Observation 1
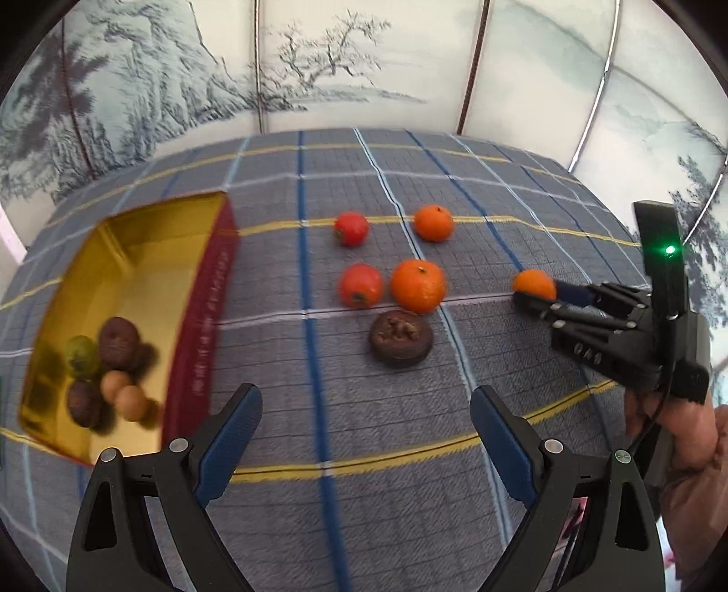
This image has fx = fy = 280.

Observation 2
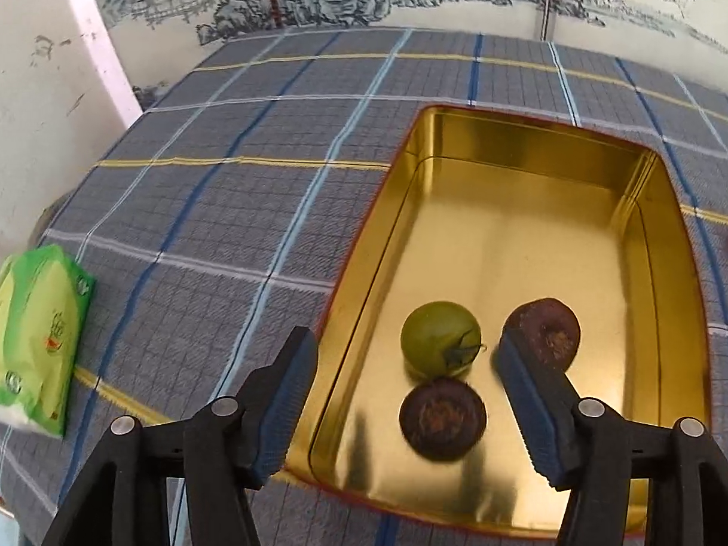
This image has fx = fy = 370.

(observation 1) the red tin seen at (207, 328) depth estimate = 16.5 cm
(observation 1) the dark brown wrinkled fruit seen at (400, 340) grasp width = 4.2 cm
